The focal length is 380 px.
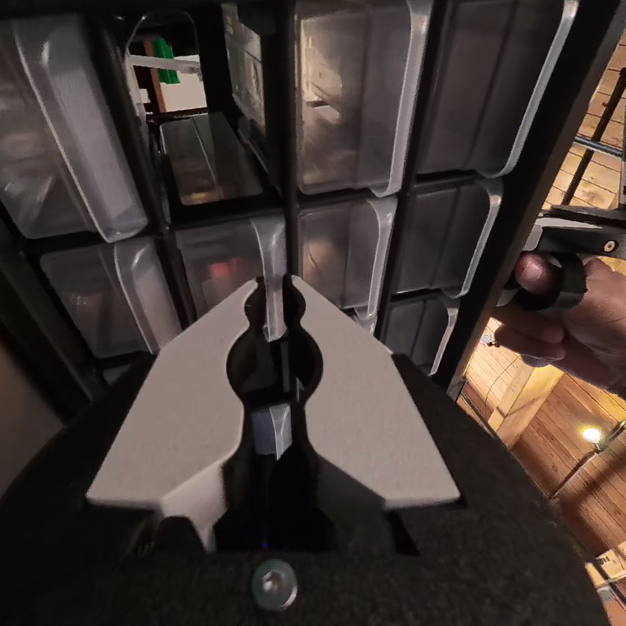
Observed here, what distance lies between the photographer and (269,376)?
210 mm

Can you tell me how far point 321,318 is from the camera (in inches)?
4.39

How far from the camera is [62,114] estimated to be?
88 mm

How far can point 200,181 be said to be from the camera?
0.151 m

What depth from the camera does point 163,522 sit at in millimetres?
58

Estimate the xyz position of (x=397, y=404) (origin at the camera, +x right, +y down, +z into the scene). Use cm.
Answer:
(1.8, 2.0, 8.4)

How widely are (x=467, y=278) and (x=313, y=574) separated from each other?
15.4 cm

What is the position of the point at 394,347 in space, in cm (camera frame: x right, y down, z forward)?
(4.4, 2.0, 21.5)

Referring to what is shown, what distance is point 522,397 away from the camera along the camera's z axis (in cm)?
351.8

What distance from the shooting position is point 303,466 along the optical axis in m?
0.229

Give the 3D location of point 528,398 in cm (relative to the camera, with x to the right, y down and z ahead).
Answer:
(190.6, 77.2, 356.8)

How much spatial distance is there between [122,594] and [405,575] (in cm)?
3.7

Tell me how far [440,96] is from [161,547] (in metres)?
0.144

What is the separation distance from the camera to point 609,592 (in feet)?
10.705

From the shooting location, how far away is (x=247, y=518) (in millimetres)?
216
